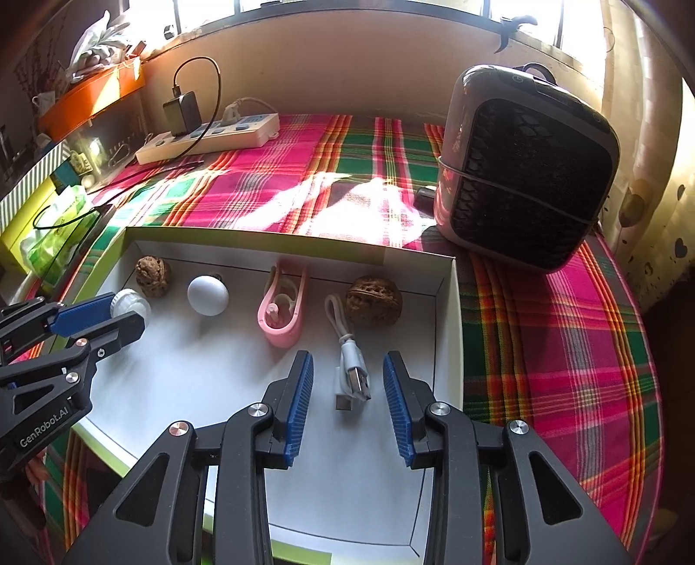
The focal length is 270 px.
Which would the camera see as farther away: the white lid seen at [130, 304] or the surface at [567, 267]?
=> surface at [567, 267]
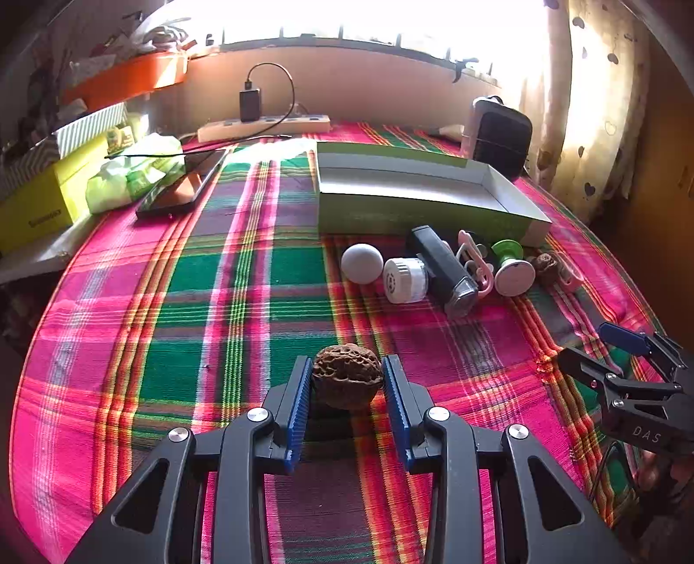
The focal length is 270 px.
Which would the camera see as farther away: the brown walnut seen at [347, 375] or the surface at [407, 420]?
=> brown walnut seen at [347, 375]
